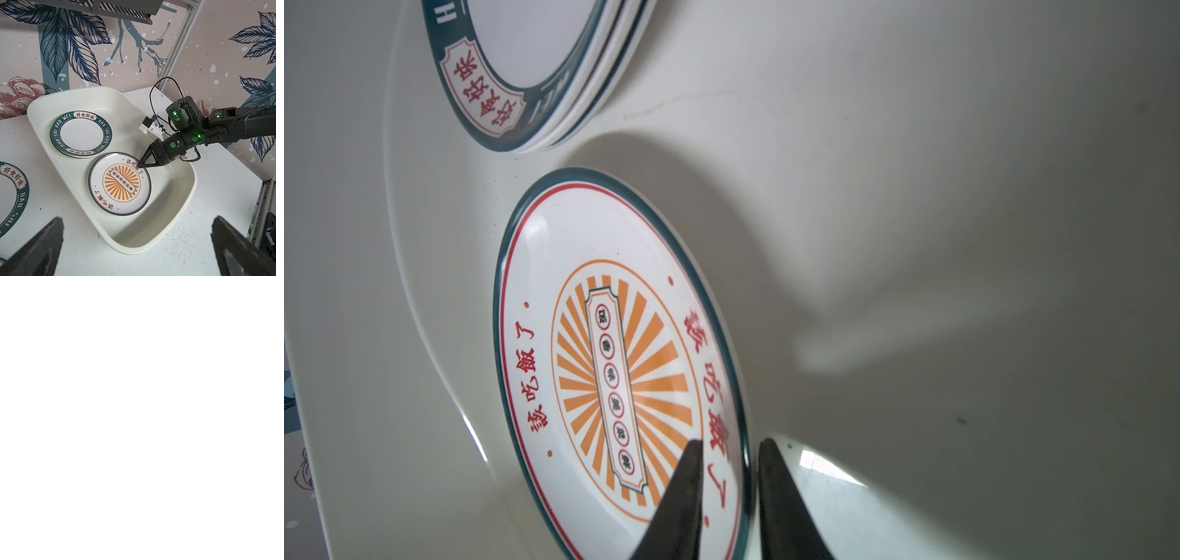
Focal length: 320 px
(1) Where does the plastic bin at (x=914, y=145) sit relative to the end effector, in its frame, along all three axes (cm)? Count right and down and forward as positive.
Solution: 4.1, -8.0, 1.1
